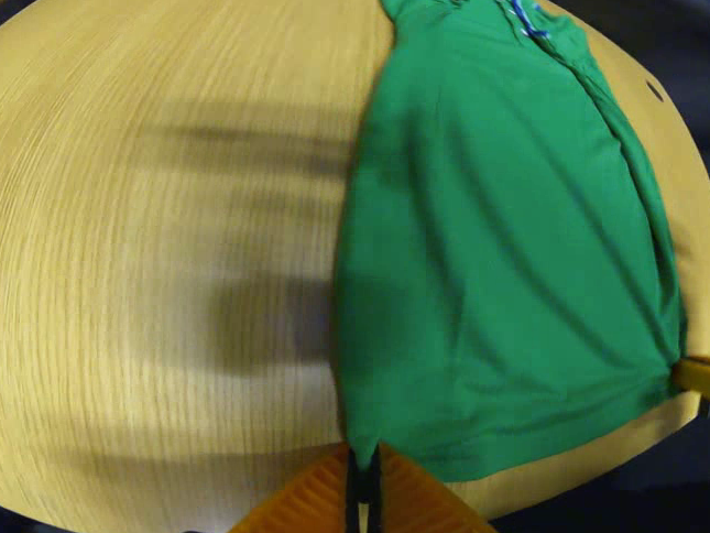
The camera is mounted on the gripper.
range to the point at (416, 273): 0.152 m
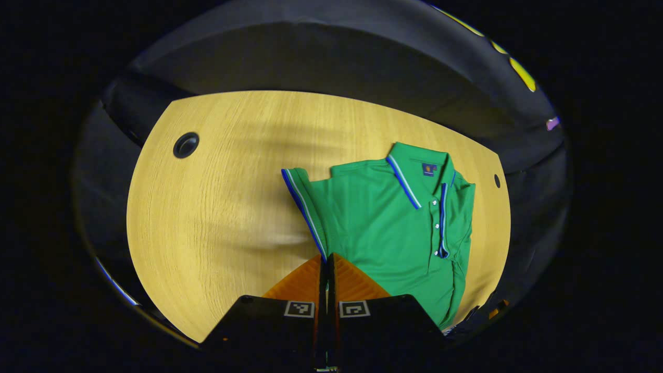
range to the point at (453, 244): 0.238 m
